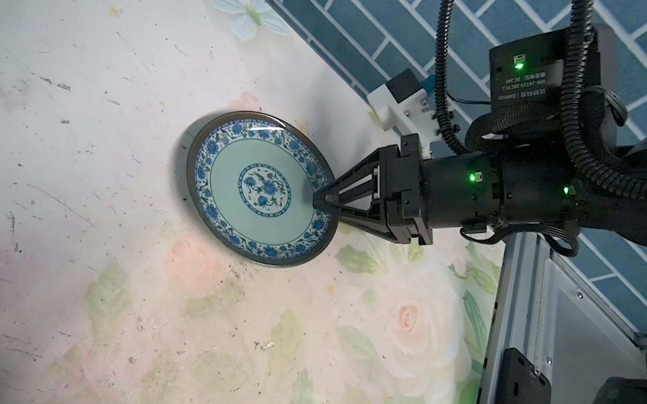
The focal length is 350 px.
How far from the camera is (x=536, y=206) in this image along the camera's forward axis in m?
0.247

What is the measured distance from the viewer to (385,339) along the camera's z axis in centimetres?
34.0

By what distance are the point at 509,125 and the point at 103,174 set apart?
0.298 metres

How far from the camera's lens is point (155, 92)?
1.056 ft

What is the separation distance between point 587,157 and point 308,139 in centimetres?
24.3

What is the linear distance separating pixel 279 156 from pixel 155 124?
12.0cm

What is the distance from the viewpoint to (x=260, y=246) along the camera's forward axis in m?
0.306

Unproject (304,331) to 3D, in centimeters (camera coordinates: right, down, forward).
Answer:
(-1.8, 10.6, 30.0)

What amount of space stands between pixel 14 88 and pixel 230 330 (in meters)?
0.241

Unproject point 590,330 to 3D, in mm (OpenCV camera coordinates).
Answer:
(390, 178, 537)

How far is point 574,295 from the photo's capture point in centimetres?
55.1

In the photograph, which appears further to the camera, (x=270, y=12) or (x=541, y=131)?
(x=270, y=12)

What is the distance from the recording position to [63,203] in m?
0.243

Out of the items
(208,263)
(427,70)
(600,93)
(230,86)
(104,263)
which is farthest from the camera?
(427,70)

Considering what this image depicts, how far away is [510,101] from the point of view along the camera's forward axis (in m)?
0.242

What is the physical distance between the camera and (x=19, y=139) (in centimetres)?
24.6

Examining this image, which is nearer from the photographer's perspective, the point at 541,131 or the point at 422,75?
the point at 541,131

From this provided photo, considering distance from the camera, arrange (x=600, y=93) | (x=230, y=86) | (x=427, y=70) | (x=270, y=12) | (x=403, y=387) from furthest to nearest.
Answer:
(x=427, y=70) → (x=270, y=12) → (x=230, y=86) → (x=403, y=387) → (x=600, y=93)

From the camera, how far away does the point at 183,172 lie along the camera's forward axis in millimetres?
303

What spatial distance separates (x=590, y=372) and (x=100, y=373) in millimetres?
591

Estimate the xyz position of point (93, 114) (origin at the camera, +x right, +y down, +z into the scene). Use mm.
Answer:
(-192, -67, 283)

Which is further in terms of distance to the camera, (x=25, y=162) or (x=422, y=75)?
(x=422, y=75)

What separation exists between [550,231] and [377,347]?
17.2 cm
